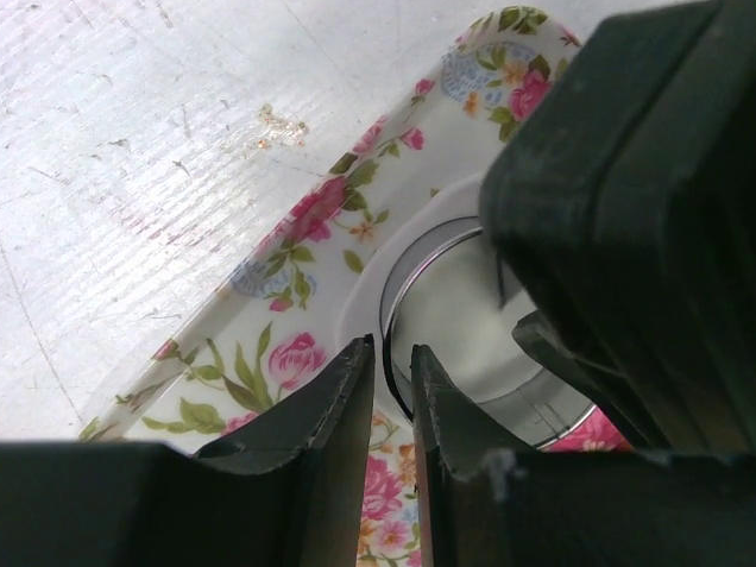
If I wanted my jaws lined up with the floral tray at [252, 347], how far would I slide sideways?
Looks like 46 mm left.
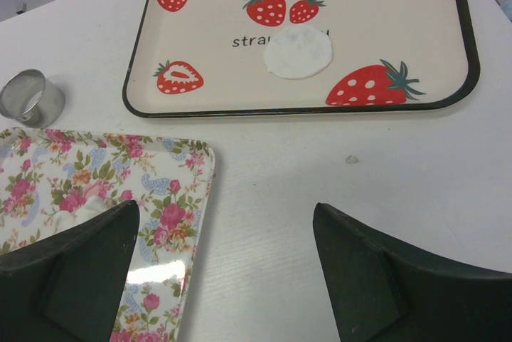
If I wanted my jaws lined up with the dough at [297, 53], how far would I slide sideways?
Looks like 75 mm right.
